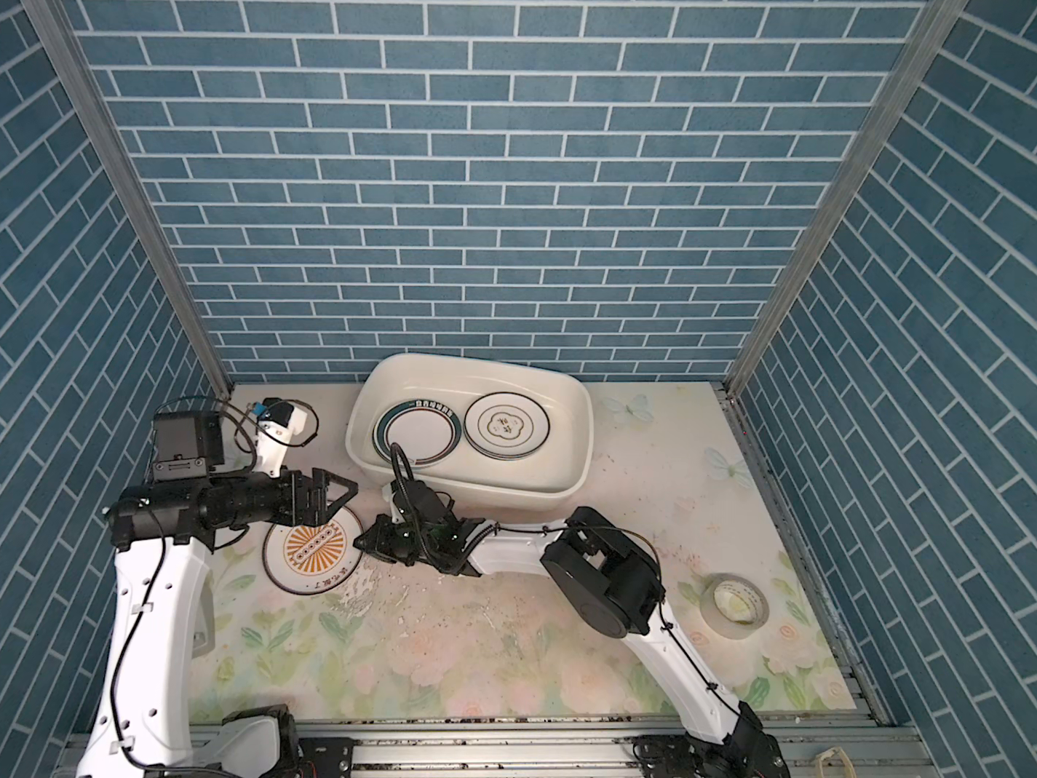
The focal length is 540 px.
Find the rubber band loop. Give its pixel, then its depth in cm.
(827, 752), 74.5 cm
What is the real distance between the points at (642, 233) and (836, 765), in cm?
89.3
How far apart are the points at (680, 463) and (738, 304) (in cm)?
35.3
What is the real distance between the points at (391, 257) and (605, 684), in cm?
83.2
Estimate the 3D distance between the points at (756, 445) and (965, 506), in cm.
49.5
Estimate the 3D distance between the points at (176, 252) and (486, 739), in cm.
100.2
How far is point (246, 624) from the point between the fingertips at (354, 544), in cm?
21.4
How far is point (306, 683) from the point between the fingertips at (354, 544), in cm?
23.3
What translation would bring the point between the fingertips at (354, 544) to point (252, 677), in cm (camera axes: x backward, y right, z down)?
12.3, -13.5, 18.2
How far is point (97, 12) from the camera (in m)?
0.73
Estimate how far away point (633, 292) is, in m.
1.08
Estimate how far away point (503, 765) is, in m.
0.77
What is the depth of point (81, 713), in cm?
80.0
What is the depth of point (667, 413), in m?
1.21
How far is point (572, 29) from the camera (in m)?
0.74
